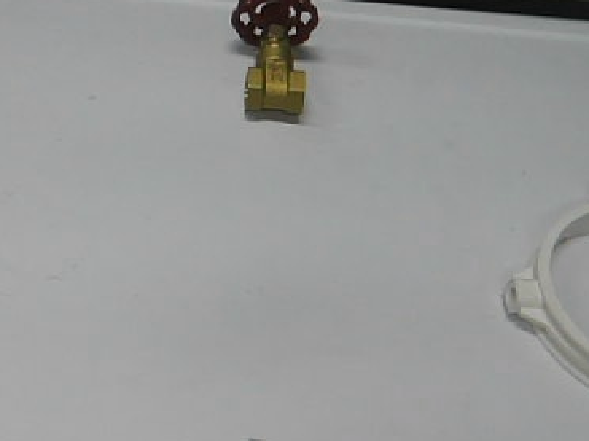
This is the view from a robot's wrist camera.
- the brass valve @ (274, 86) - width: 3.1 cm
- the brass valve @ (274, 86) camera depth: 44.9 cm
